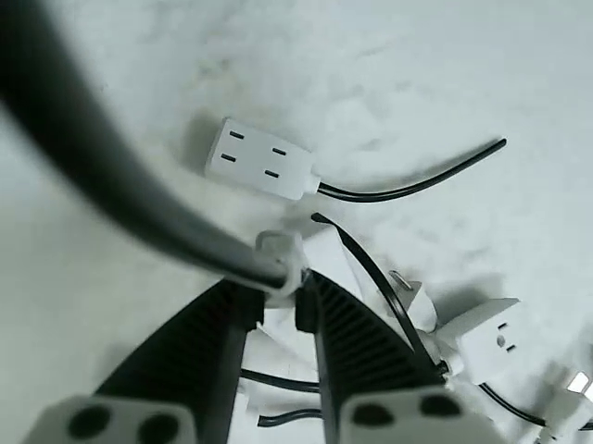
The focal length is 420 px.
depth of point x=414, y=318
Round it. 23 cm
distance camera point x=571, y=67
Round it. 28 cm
Need depth of point x=558, y=302 from the camera. Round it. 25 cm
ok so point x=155, y=140 and point x=373, y=76, which one is further away from the camera in this shot point x=373, y=76
Is point x=230, y=391 further back in the scene than point x=410, y=117? no
How far off is point x=414, y=318 from point x=373, y=76? Round it. 14 cm
